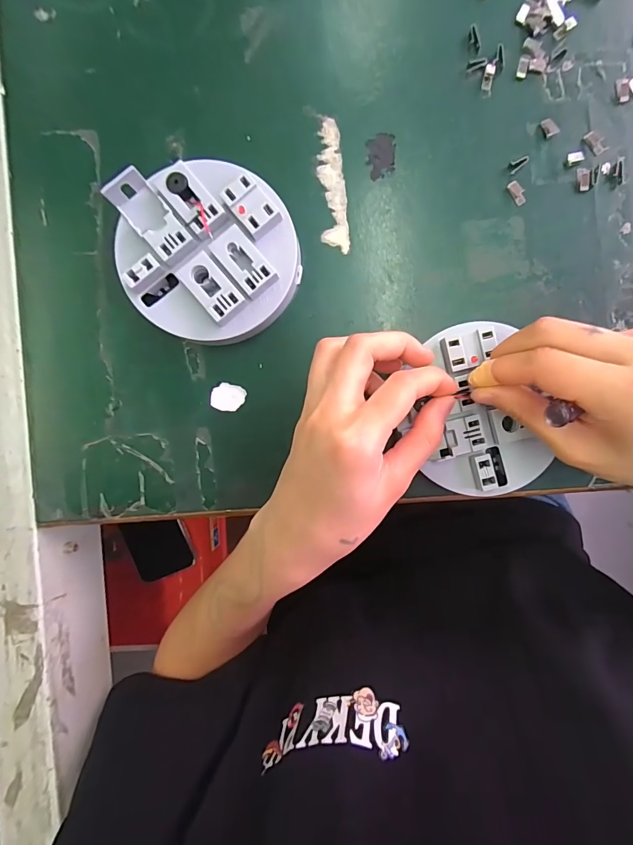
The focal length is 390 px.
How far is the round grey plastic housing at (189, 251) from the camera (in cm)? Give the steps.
Edge pixels: (114, 254), (301, 254)
True size ≈ 11.1 cm
Size in the image = 301 − 114 = 187 px
Distance = focal length × true size ÷ size in the image = 390 × 11.1 ÷ 187 = 23.1 cm
